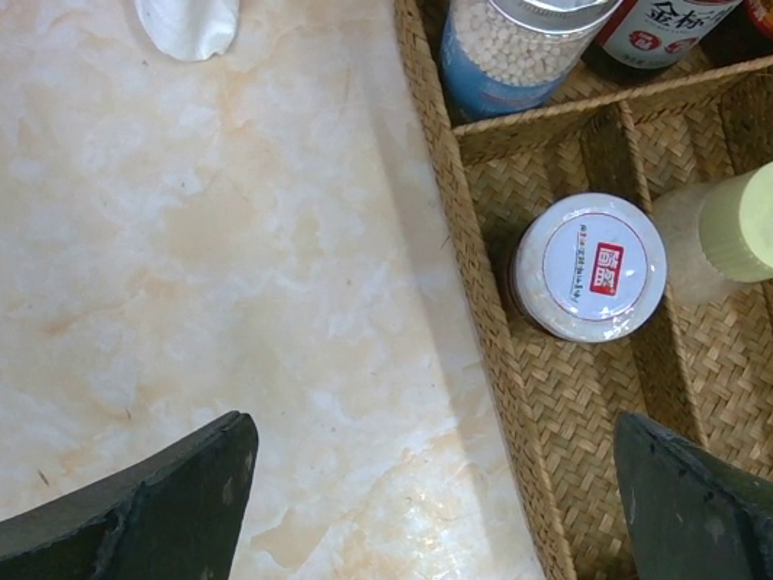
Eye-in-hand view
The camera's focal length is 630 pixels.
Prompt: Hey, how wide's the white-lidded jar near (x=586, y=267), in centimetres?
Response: 6.2 cm

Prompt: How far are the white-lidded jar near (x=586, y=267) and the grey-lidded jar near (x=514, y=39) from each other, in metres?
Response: 0.091 m

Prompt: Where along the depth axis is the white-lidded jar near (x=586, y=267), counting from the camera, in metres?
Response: 0.256 m

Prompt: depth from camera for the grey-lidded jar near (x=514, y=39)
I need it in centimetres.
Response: 22.3 cm

